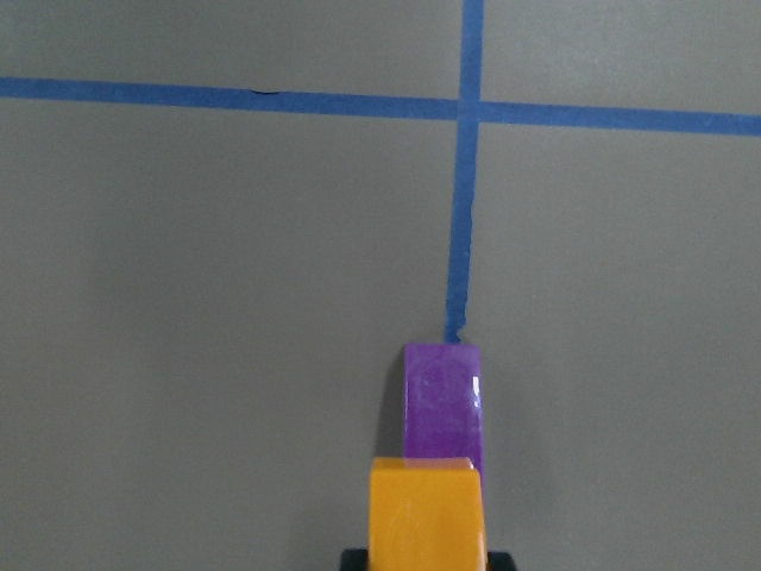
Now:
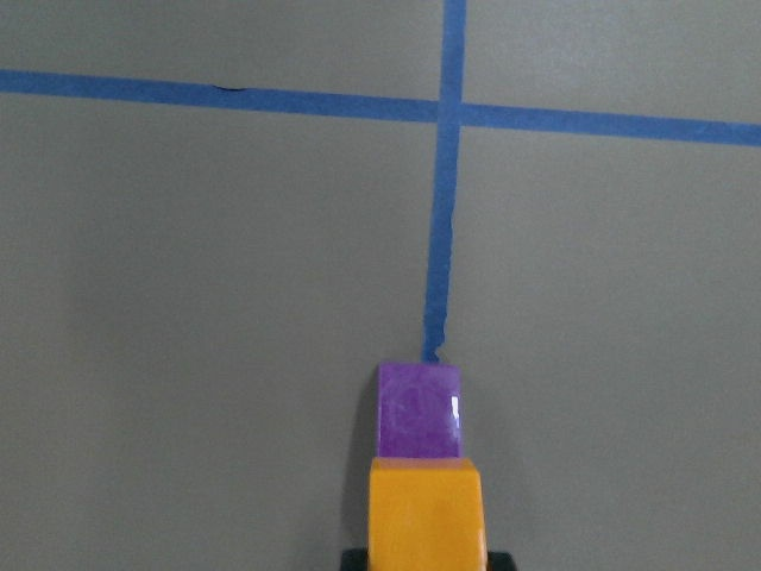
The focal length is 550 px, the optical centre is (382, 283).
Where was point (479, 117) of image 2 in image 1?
[497, 113]
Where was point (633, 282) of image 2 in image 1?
[643, 267]
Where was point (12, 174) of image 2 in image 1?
[67, 174]
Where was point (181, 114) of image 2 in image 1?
[219, 117]
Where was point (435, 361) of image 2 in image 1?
[457, 341]
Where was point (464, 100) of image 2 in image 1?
[482, 98]
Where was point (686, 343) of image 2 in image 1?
[695, 324]
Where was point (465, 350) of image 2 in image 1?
[485, 332]
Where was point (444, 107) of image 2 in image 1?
[463, 105]
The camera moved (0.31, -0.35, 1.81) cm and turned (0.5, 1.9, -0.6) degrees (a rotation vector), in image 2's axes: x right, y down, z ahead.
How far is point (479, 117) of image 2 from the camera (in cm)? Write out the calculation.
Match in image 1: (497, 113)
Lens distortion: small
Corrected for the turn = (497, 113) rotated by (-0.5, -1.9, 0.6) degrees = (480, 120)
Parallax in y = 120 − 117 = 3 px, too small to triangulate
Depth ≈ 24.0 cm
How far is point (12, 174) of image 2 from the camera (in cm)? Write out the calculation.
Match in image 1: (67, 174)
Lens distortion: small
Corrected for the turn = (67, 174) rotated by (-0.5, -1.9, 0.6) degrees = (44, 173)
Parallax in x = 44 − 12 = 32 px
Pixels from centre = 44 − 382 = -338 px
Depth = (focal length × move right − pixels from centre × move ahead) ÷ parallax = (550 × 0.31 − (-338) × 1.81) ÷ 32 = (170.5 − (-611.78)) ÷ 32 = 782.28 ÷ 32 = 24.4 cm
